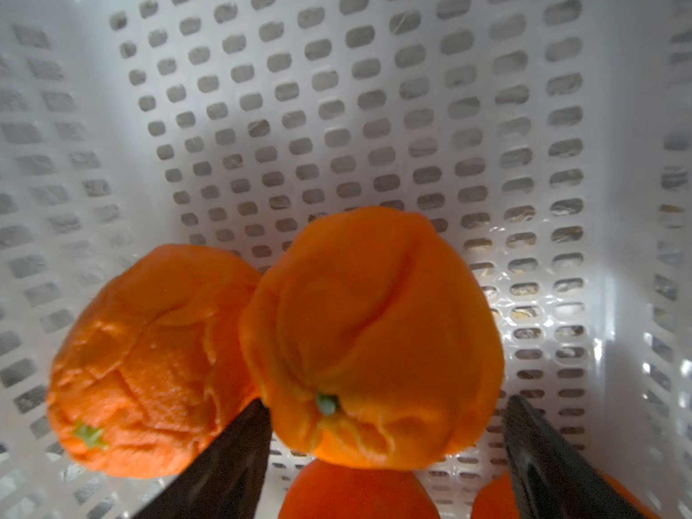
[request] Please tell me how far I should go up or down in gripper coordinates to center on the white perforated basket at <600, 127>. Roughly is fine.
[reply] Move the gripper 8 centimeters up.
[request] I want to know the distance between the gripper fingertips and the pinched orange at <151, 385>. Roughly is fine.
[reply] Around 7 centimeters to the pinched orange at <151, 385>.
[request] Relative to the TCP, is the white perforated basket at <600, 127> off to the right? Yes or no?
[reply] Yes.
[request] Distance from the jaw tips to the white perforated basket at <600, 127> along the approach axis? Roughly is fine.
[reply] Something like 4 centimeters.
